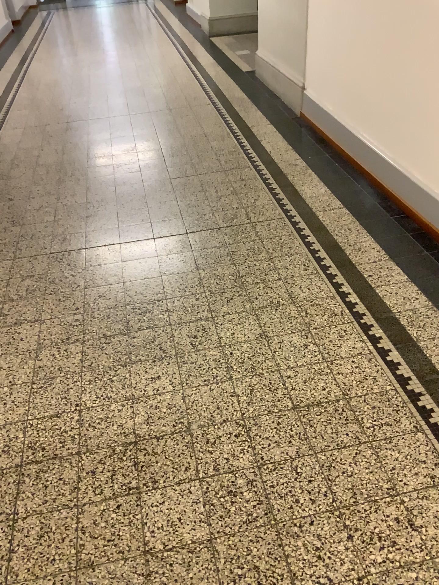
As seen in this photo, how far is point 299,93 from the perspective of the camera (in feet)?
14.7

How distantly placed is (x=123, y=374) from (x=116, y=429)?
281 millimetres

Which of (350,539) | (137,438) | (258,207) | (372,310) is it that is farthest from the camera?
(258,207)

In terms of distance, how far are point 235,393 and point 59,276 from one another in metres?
1.27

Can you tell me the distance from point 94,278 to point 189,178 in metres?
1.29

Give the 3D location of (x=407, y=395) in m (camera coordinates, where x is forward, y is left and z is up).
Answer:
(1.86, -0.72, -0.42)

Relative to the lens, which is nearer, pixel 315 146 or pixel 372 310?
pixel 372 310

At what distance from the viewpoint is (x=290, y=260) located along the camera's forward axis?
2.64m

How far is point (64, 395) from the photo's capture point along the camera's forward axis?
197cm

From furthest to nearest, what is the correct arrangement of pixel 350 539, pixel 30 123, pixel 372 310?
pixel 30 123, pixel 372 310, pixel 350 539

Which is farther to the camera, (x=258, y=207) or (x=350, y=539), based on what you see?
(x=258, y=207)

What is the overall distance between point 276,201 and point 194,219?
0.57 m

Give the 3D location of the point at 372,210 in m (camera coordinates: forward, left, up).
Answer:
(3.01, -0.95, 0.47)

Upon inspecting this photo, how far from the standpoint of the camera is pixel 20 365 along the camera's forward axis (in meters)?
2.12

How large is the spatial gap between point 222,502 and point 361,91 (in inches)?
110

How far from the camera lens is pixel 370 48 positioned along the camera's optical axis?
10.0 feet

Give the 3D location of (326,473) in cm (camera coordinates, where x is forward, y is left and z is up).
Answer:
(162, -36, -62)

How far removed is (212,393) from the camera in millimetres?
1937

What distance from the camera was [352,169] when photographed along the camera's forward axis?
3.49 meters

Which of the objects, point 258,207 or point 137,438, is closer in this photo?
point 137,438

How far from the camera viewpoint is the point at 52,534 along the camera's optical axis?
1.51 m

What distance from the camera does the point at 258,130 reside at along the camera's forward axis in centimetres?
427

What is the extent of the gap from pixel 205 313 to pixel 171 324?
0.17m
